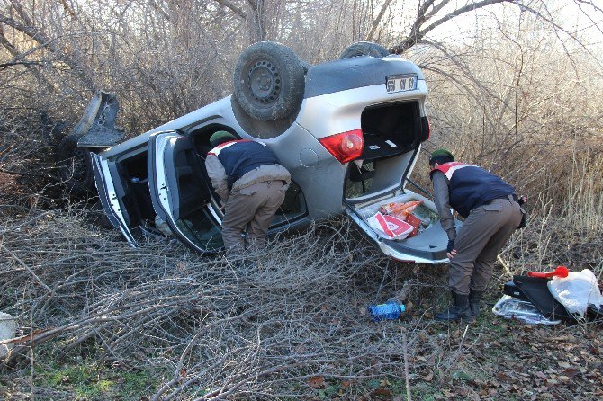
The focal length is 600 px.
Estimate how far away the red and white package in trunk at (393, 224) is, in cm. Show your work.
Opposite edges: (368, 218), (408, 236)
Real span ≈ 37.4 cm
Span in pixels = √((408 - 368)² + (236 - 218)²) = 44 px
Depth = focal length × real span / span in pixels = 600 × 37.4 / 44 = 510.0 cm
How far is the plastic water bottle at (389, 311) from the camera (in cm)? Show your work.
Opposite edges: (369, 315), (406, 307)
Real span ≈ 29.3 cm
Span in pixels = √((406 - 369)² + (315 - 307)²) = 38 px
Depth = focal length × real span / span in pixels = 600 × 29.3 / 38 = 462.6 cm
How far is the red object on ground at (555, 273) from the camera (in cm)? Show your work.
Opposite edges: (527, 272), (568, 272)
Real span ≈ 34.8 cm
Span in pixels = 568 - 527 = 41 px
Depth = focal length × real span / span in pixels = 600 × 34.8 / 41 = 509.3 cm
